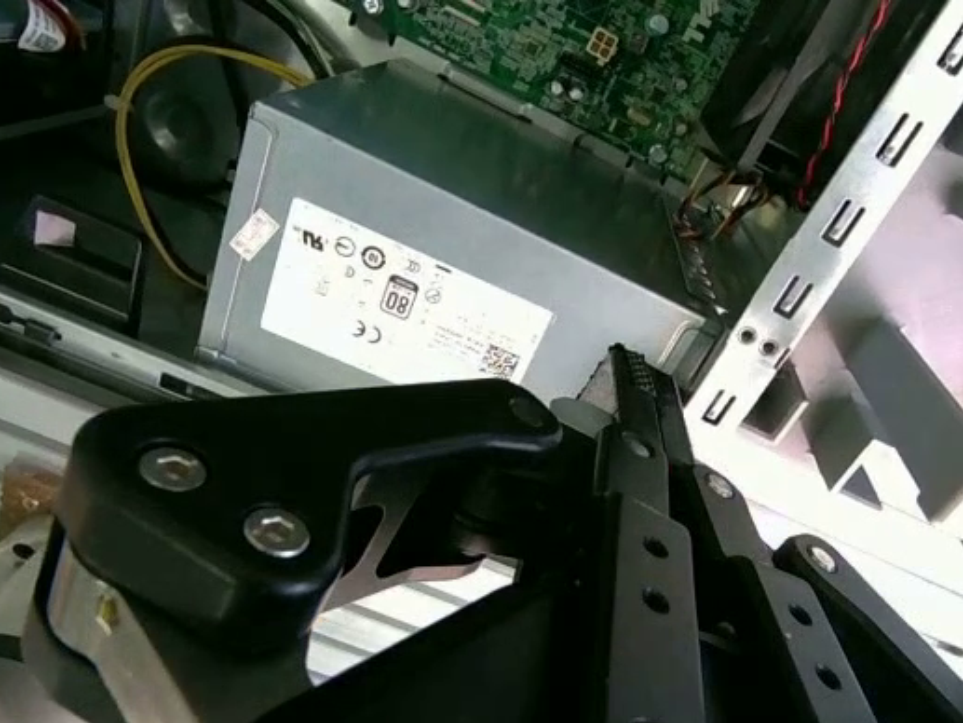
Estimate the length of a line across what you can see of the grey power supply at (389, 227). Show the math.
Real size: about 14.4 cm
Edge pixels: (228, 222), (671, 237)
Size in pixels = sqrt((671 - 228)^2 + (237 - 222)^2) = 443 px
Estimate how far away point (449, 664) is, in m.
0.07
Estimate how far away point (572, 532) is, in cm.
11.2
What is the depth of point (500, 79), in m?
0.31
